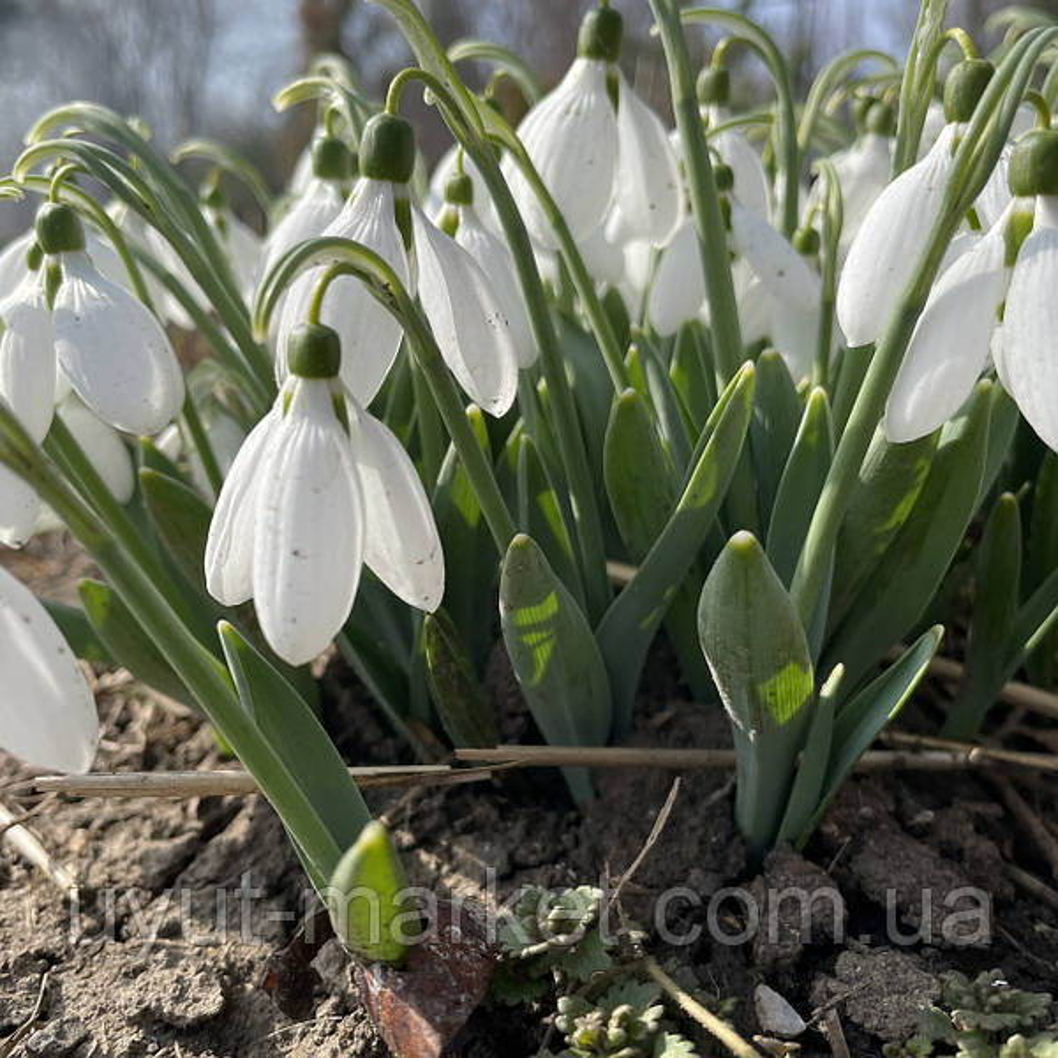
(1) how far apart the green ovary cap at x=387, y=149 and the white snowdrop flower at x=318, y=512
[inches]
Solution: 1.7 inches.
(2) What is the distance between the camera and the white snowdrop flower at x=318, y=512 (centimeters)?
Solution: 15.1 centimeters.
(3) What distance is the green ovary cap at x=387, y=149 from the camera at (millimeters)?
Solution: 175 millimeters.
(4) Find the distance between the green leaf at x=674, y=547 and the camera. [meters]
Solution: 0.199 meters.
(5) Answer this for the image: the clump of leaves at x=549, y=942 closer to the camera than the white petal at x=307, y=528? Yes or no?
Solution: No.
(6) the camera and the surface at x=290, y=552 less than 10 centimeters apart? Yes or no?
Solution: No.
